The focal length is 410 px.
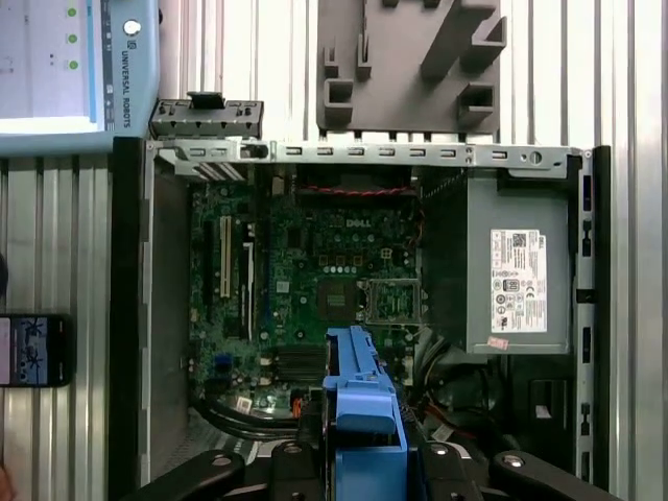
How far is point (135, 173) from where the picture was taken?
0.955ft

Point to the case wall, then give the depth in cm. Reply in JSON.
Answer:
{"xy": [130, 313], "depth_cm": 28.9}

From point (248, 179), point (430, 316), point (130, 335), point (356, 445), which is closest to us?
point (356, 445)

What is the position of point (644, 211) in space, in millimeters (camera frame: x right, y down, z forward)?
(359, -51, 472)

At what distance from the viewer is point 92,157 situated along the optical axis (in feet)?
1.507

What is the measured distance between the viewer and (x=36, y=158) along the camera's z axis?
0.459 meters

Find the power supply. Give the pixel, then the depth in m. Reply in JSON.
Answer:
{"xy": [517, 281], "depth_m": 0.309}

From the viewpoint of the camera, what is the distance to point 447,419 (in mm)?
444

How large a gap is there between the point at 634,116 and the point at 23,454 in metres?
0.793

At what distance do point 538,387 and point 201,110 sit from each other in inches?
13.54

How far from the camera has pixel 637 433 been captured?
46.8cm

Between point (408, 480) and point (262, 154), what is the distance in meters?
0.232

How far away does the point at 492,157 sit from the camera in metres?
0.295

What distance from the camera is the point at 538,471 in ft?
0.336

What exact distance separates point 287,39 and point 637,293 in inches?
19.52

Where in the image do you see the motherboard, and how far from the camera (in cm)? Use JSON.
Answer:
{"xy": [313, 281], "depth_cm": 44.6}

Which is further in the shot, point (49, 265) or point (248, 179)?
point (49, 265)

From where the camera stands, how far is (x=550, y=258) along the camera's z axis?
309 millimetres

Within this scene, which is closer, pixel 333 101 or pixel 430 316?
pixel 430 316

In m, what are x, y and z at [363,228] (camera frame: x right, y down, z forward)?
(0.032, -0.029, 0.448)
